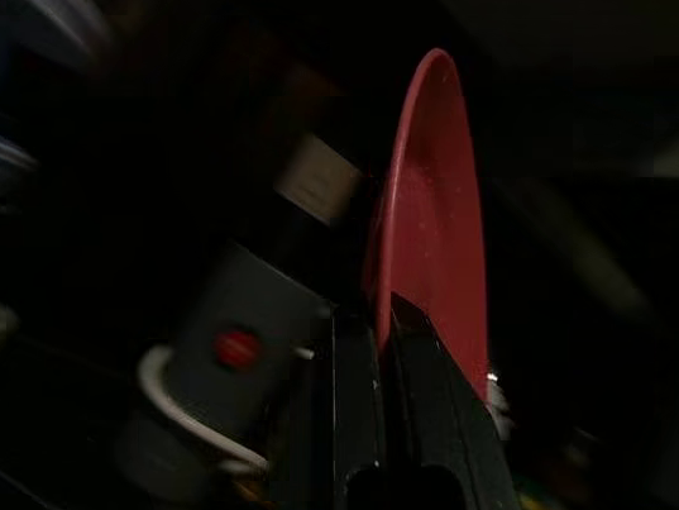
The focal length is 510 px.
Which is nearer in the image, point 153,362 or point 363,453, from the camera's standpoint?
point 363,453

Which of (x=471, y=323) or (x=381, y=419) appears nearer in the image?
(x=381, y=419)

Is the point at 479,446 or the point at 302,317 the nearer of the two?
the point at 479,446

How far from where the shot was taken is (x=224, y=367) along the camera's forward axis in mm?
473

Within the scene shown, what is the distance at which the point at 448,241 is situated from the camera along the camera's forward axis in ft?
0.775

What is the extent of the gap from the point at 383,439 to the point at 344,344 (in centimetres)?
1.7

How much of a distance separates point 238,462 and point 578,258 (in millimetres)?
776

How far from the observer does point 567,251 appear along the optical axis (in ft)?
3.225

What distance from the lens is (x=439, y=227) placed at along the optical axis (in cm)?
23.4

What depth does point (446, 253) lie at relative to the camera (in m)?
0.235

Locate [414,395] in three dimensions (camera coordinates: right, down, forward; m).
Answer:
(0.011, 0.020, 0.076)

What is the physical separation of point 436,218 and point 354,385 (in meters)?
0.165

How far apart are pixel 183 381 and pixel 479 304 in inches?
12.48

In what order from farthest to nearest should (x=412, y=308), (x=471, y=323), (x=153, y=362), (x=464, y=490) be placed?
(x=153, y=362), (x=471, y=323), (x=412, y=308), (x=464, y=490)

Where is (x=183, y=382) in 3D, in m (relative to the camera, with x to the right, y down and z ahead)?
(-0.142, 0.116, 0.470)

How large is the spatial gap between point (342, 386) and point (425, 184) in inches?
6.16

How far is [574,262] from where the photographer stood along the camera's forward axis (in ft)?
3.275

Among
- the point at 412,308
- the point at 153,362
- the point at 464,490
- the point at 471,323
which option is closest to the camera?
the point at 464,490

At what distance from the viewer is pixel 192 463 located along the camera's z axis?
1.533ft

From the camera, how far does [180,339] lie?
0.486 meters

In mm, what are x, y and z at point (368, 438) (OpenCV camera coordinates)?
(4, 25, 70)

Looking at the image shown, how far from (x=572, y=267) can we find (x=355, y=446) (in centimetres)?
103.1

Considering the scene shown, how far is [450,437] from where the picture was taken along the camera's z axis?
7.1cm
